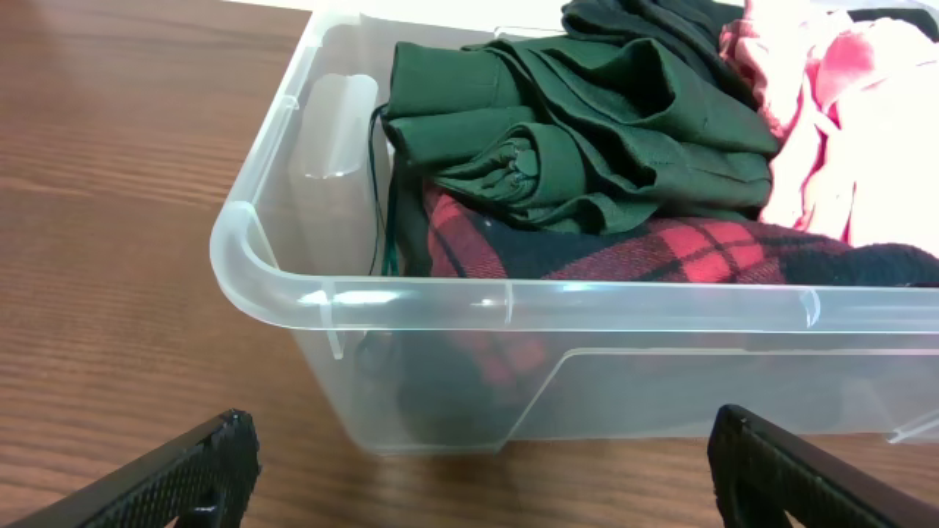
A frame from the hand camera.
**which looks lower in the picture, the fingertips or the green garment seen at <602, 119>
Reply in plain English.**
In the picture, the fingertips appear lower than the green garment seen at <602, 119>.

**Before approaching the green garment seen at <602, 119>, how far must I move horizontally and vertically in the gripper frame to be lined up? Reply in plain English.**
The sideways and vertical offset from the gripper's axis to the green garment seen at <602, 119> is 2 in to the right and 2 in up.

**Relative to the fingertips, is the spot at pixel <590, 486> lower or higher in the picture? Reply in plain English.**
The spot at pixel <590, 486> is lower in the picture.

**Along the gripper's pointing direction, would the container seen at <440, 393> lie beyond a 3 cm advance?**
yes

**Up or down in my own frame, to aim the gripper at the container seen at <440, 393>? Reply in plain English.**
In the gripper's own frame, pointing straight at the container seen at <440, 393> requires the gripper to move down.

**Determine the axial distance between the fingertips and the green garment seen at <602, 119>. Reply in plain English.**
Moving straight along its axis, the tool tip reaches the level of the green garment seen at <602, 119> after 4 in.

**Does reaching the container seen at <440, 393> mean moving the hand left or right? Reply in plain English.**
To center on the container seen at <440, 393>, the arm must translate left.

